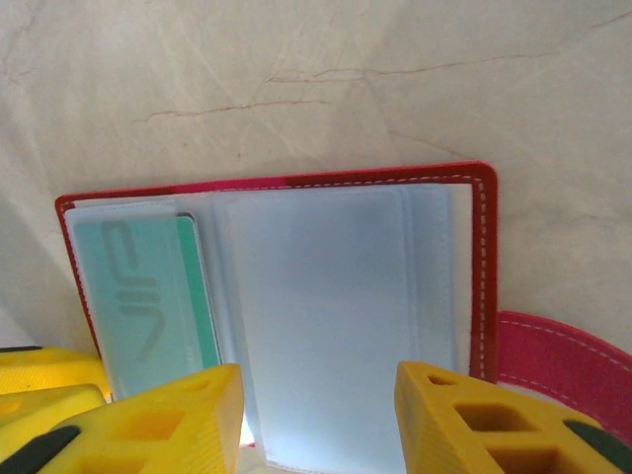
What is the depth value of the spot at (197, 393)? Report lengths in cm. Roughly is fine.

About 8 cm

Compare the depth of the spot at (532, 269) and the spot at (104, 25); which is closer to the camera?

The spot at (532, 269)

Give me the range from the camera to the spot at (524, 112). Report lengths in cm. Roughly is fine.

About 9 cm

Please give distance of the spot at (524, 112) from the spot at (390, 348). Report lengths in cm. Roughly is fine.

About 7 cm

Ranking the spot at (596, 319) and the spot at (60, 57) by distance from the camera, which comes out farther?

The spot at (60, 57)

